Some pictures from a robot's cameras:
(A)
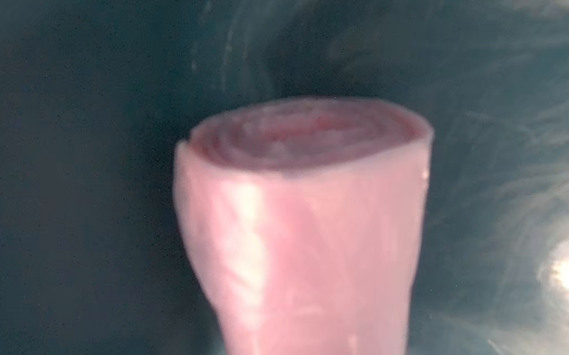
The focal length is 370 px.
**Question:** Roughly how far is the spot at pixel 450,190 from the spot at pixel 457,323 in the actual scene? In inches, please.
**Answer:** Around 1.4 inches.

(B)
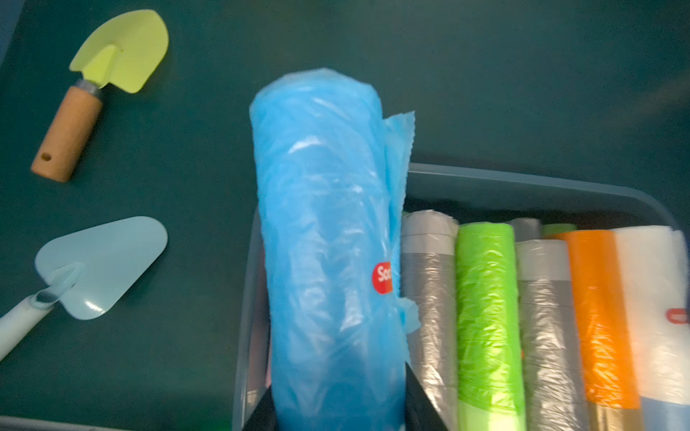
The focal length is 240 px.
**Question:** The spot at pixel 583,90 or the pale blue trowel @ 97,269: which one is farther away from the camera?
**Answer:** The spot at pixel 583,90 is the more distant one.

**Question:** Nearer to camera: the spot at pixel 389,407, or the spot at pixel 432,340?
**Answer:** The spot at pixel 389,407 is closer.

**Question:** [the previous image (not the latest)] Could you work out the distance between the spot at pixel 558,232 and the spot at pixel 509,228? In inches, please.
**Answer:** About 0.4 inches.

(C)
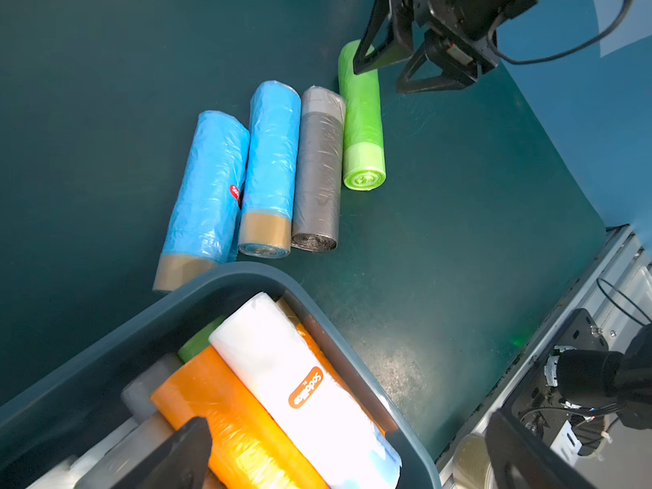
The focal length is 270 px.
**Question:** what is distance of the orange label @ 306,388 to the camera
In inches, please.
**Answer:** About 6.5 inches.

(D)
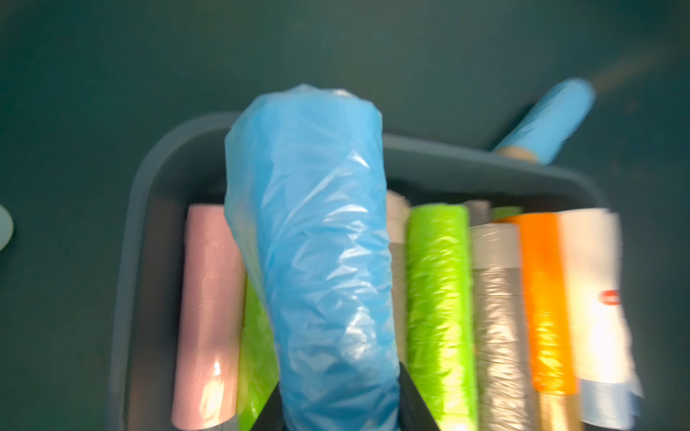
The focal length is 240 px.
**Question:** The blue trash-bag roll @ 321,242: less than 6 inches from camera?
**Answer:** Yes

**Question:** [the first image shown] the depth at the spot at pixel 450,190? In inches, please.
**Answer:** Roughly 3.1 inches from the viewpoint.

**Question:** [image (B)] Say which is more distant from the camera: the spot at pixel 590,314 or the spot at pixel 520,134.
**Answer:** It's the spot at pixel 520,134.

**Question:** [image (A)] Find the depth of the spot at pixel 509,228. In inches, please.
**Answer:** Its depth is about 3.0 inches.

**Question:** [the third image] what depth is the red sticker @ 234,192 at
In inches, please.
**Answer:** The red sticker @ 234,192 sits about 9.5 inches away.

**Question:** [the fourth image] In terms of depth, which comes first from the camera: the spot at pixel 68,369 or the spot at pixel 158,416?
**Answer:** The spot at pixel 158,416 is nearer.

